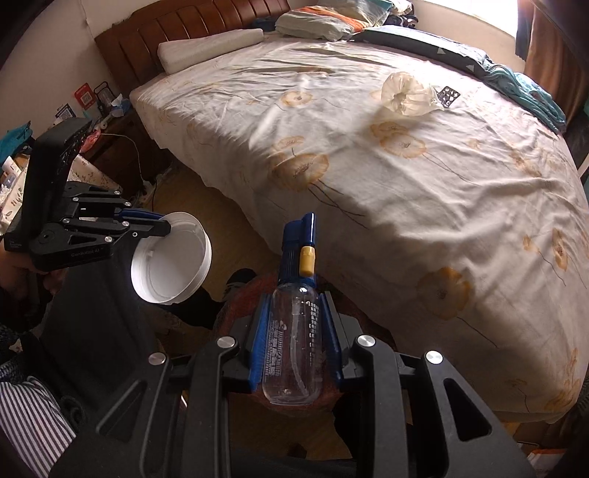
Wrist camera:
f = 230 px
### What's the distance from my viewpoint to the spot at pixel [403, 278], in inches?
9.4 in

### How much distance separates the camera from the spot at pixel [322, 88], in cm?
41.7 cm

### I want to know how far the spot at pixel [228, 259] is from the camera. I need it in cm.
87.5 cm

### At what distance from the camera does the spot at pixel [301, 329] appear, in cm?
9.5 cm

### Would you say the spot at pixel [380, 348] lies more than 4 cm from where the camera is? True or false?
True

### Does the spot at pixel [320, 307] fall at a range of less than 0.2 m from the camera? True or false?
True

